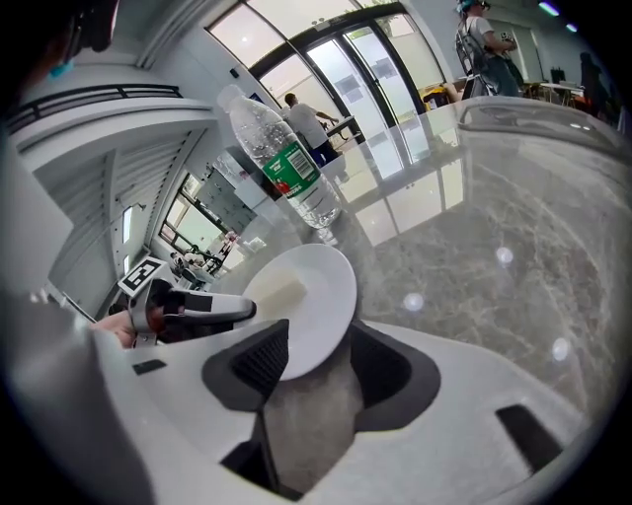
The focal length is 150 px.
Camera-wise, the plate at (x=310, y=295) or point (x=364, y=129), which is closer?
plate at (x=310, y=295)
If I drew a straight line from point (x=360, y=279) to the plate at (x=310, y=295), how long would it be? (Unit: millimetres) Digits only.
49
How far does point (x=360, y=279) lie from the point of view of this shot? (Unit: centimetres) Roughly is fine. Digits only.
13
